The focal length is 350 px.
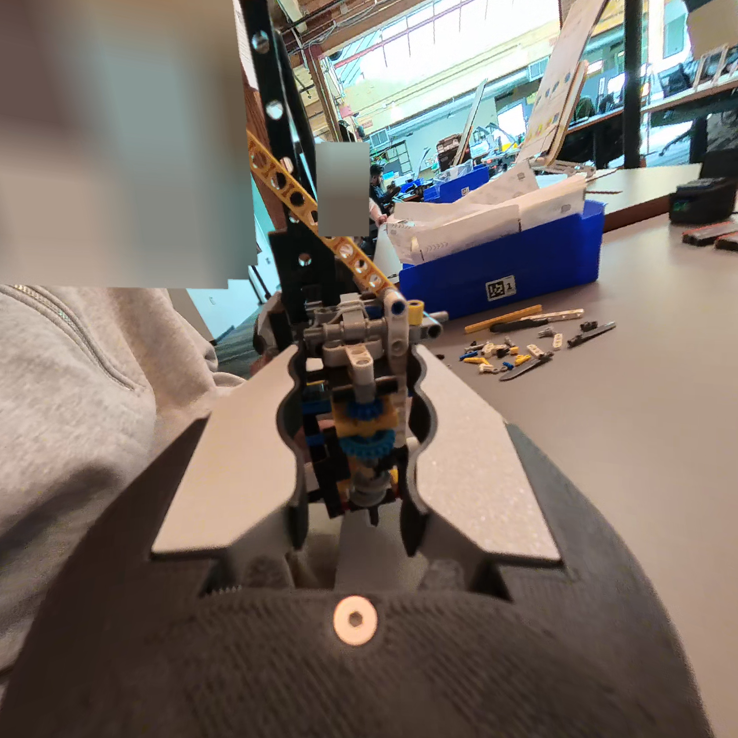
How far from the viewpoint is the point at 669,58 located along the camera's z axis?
15.774 feet

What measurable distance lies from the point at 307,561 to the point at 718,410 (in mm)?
325

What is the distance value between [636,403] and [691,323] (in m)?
0.146

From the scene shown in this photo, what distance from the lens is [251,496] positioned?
0.231 ft

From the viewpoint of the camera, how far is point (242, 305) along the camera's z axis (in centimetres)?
485.2

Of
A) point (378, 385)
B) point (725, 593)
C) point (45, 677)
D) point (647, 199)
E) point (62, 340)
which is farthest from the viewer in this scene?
point (647, 199)

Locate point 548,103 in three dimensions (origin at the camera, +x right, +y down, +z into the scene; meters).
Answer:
(0.549, -0.819, 1.137)

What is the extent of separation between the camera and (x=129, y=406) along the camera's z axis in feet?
0.719

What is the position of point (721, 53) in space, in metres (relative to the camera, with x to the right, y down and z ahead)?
(1.871, -1.675, 1.996)

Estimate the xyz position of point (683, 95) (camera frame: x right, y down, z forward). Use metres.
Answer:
(1.851, -1.616, 2.203)

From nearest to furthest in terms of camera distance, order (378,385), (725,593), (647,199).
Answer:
(378,385)
(725,593)
(647,199)

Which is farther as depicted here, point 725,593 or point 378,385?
point 725,593

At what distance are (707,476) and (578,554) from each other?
23.8 cm

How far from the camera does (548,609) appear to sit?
0.055 metres

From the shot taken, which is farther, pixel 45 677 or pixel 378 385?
pixel 378 385

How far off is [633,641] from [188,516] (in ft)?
0.247

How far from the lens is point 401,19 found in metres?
5.099

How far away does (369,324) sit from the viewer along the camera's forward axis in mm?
134

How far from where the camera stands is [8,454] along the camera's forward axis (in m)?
0.143

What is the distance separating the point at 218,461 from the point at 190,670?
4.1 centimetres

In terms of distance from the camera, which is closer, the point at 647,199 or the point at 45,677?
the point at 45,677

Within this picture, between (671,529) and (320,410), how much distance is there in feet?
0.693

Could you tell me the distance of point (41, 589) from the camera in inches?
6.19
